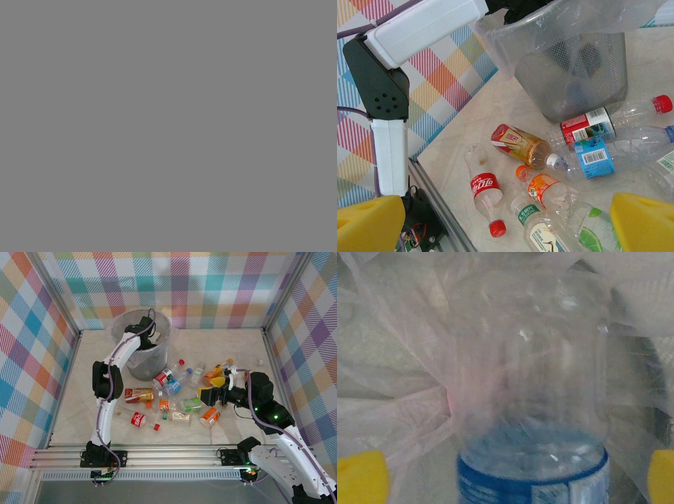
Whether the bag liner at 376,351 is to the gripper's right.
1) No
2) Yes
1
Give the along-axis distance from the fingertip plane to the bag liner at 376,351.
1) 0.044 m
2) 0.084 m
2
